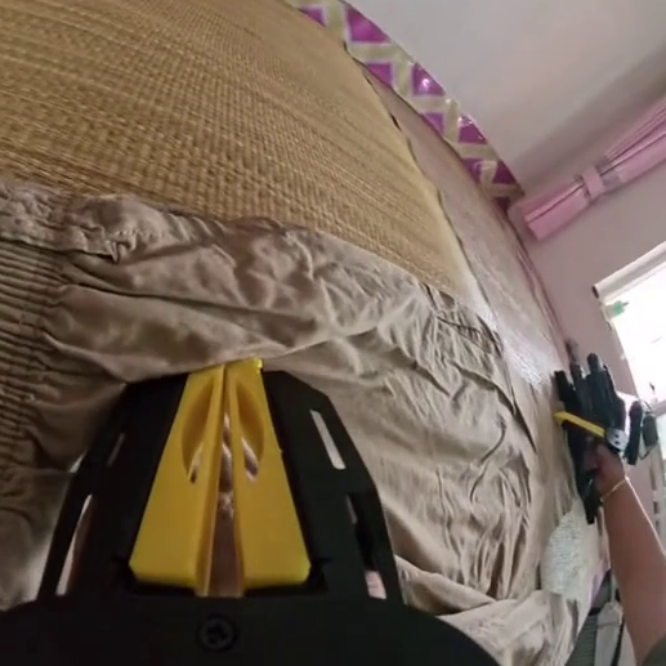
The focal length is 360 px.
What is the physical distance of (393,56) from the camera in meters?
1.896

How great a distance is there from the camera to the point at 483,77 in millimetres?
2092

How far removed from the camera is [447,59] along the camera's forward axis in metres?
1.972

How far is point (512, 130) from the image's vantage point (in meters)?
2.471

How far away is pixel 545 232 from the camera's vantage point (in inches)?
109.80
